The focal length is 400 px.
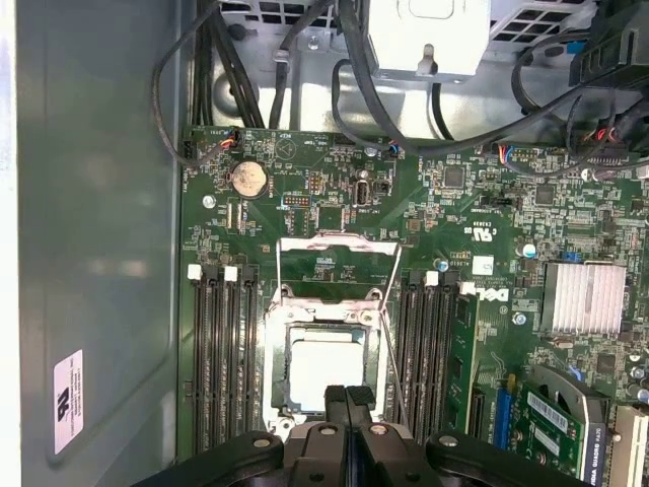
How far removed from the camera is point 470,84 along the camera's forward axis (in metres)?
0.255

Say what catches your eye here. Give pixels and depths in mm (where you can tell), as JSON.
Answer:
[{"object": "silver heatsink", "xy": [583, 296], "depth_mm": 246}, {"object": "cpu", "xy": [327, 370], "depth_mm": 245}, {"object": "thin lever wire", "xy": [389, 346]}, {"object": "green motherboard", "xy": [335, 203], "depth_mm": 245}]

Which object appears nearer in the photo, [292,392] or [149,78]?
[149,78]

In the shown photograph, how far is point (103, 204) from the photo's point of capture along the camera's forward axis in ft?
0.502

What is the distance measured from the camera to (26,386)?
0.112 m

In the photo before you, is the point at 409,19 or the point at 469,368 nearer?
the point at 409,19

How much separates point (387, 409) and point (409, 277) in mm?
88

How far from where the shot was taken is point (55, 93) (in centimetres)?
11.8

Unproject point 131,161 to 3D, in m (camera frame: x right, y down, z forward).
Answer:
(-0.085, -0.039, 0.176)

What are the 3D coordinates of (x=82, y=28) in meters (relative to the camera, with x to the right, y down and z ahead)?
(-0.080, -0.073, 0.132)

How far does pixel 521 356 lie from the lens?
0.848 ft

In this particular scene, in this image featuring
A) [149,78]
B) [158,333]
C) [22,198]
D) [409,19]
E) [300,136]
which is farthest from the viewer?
[300,136]

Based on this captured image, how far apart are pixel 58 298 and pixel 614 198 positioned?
301 millimetres

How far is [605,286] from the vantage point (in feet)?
0.814

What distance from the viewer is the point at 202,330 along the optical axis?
246 mm

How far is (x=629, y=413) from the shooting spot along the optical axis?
25.8 cm

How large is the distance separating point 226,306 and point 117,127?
121 millimetres

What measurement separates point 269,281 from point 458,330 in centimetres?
11.8
